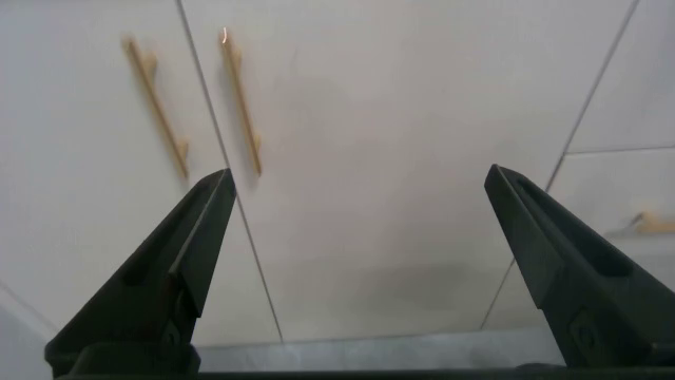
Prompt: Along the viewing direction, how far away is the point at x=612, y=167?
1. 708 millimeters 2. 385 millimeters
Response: 2.

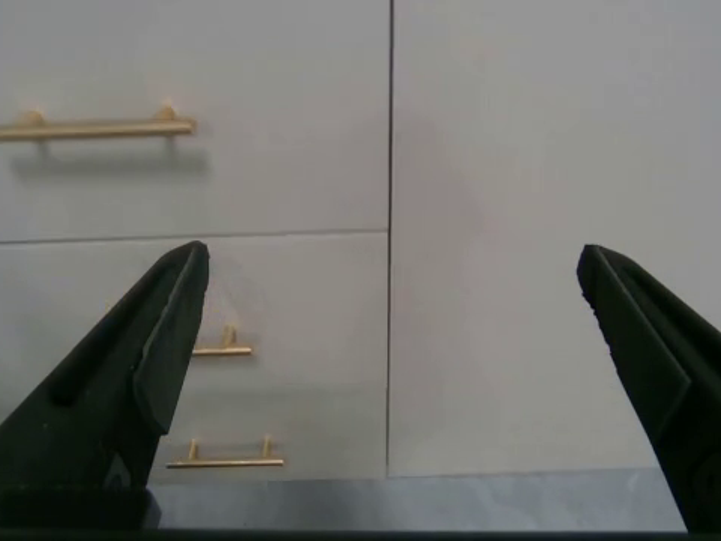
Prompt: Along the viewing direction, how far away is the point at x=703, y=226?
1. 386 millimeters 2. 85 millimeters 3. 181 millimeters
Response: 1.

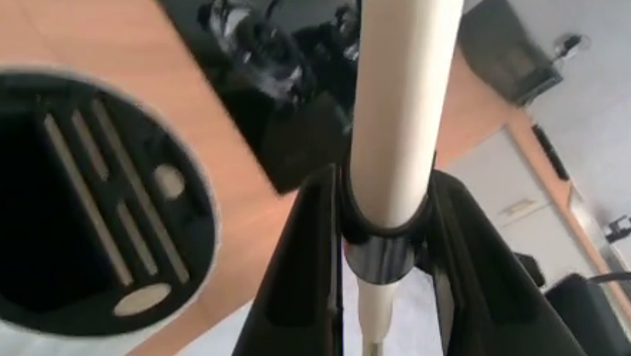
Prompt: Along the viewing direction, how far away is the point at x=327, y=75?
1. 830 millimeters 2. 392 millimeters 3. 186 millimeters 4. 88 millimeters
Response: 1.

